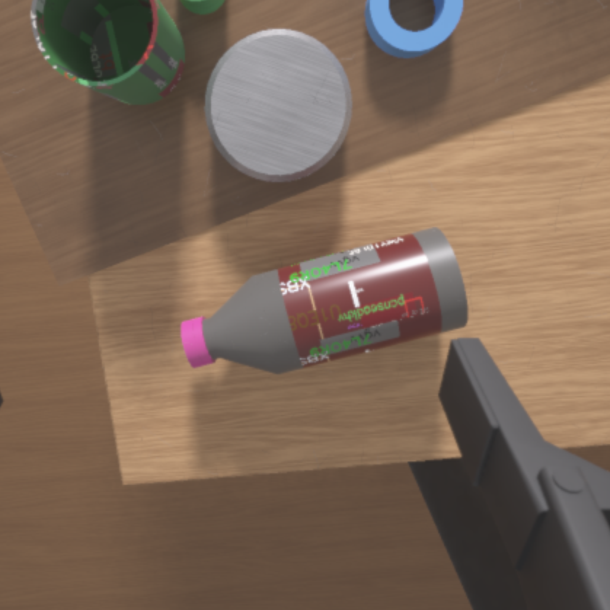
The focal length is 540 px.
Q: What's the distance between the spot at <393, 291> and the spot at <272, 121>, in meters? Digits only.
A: 0.118
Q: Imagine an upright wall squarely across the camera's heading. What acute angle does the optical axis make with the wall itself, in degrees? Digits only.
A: 14
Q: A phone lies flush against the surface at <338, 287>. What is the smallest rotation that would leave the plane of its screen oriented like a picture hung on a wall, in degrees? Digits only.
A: 57
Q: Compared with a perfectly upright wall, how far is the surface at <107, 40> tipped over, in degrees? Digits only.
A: 90
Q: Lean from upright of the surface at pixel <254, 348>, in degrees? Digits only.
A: 58
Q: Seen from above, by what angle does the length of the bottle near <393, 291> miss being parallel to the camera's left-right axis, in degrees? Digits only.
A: 15
